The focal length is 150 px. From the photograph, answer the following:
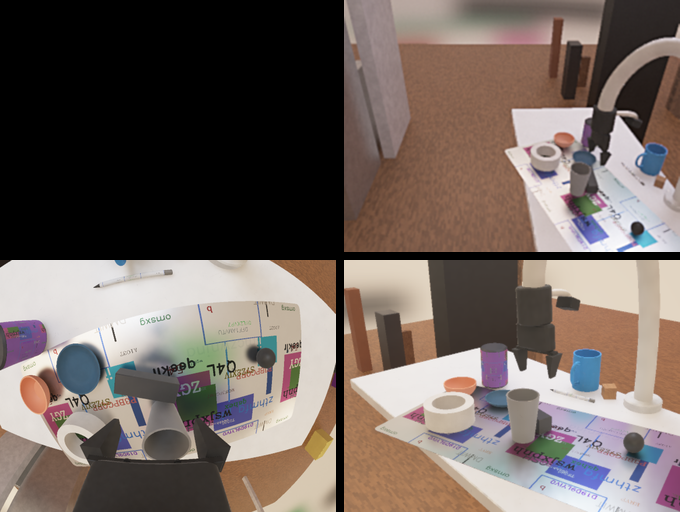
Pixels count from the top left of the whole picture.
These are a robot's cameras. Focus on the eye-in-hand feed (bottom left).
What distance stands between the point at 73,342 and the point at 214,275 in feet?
0.898

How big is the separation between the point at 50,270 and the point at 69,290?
0.255 feet

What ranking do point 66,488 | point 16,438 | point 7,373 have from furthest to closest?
point 16,438 > point 66,488 > point 7,373

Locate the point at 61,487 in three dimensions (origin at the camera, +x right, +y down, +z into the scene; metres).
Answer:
(-0.981, 0.932, 0.895)

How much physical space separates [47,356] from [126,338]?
0.560 ft

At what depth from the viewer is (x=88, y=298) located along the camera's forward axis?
0.643ft

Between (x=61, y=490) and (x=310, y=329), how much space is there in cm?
183.1

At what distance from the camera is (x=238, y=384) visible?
0.900 ft

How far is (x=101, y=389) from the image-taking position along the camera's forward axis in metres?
0.258

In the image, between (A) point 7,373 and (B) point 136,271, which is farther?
(A) point 7,373

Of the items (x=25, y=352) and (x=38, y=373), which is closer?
(x=25, y=352)

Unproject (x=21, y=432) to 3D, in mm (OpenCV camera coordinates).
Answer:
(-461, 146, 287)

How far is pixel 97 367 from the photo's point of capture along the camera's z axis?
0.231 metres

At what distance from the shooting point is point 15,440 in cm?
102.9

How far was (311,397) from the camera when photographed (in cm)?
31.6

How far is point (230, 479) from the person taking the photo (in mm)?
1861

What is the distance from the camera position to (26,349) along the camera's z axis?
159mm
